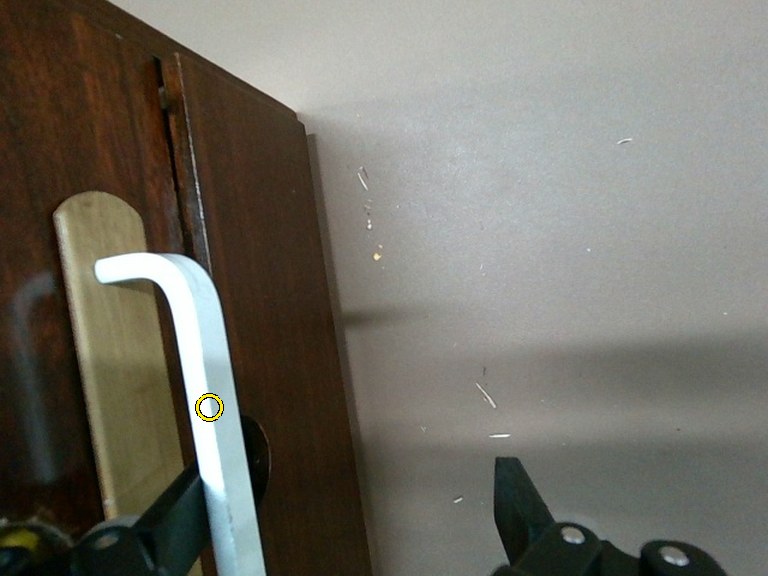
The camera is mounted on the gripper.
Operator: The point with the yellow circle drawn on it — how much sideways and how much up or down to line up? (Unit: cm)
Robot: left: 4.0 cm / up: 3.3 cm
